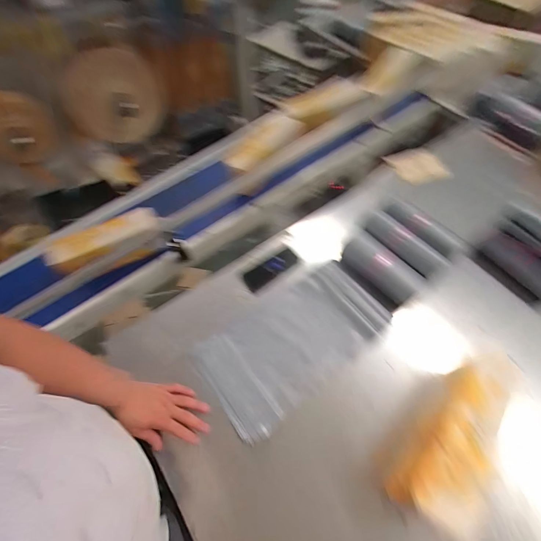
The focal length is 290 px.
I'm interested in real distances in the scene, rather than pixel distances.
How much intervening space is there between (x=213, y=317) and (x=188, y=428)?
243mm

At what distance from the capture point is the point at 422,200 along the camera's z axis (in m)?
1.17

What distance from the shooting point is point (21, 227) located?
1.61m

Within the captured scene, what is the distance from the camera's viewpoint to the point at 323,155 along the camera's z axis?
1177mm

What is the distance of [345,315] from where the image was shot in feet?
2.36

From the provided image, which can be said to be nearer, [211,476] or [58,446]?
[58,446]

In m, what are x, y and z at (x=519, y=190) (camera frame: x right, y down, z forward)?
(0.913, -0.294, 1.073)

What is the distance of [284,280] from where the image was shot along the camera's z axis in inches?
30.45

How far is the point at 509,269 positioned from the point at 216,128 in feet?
6.31

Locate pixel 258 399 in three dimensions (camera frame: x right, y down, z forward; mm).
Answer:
(-25, 275, 622)

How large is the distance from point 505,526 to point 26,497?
0.75 m

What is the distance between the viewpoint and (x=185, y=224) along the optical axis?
39.32 inches

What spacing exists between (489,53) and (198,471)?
5.793 ft

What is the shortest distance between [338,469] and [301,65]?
2.73 metres

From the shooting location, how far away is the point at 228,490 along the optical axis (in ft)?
1.89

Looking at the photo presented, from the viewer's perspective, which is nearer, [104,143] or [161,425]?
[161,425]

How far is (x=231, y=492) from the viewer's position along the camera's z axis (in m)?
0.58

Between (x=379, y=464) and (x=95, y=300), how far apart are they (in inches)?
36.68

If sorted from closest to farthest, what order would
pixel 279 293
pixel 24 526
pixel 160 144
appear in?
pixel 24 526, pixel 279 293, pixel 160 144

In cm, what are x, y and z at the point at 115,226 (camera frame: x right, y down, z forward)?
(-52.2, -14.7, 98.3)

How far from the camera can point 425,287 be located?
2.520 feet

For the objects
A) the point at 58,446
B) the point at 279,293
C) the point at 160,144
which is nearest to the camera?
the point at 58,446

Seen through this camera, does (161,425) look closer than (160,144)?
Yes
